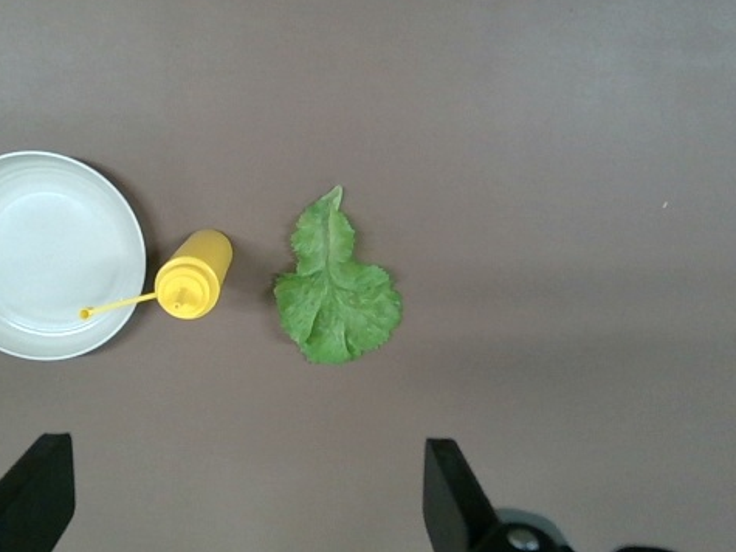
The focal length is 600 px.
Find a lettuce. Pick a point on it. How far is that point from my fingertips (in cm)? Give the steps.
Where the fingertips would meet: pixel (254, 452), depth ≈ 16.4 cm
Lettuce: pixel (337, 284), depth ≈ 56.7 cm
Ahead = object depth - fingertip depth = 56.7 - 16.4 = 40.3 cm
Right of the fingertips ≈ 5.2 cm
Down from the fingertips ≈ -1.2 cm
Distance = √(ahead² + right² + down²) = √(40.3² + 5.2² + (-1.2)²) = 40.7 cm
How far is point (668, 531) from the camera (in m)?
0.63
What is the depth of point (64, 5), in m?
0.55
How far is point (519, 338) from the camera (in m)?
0.60
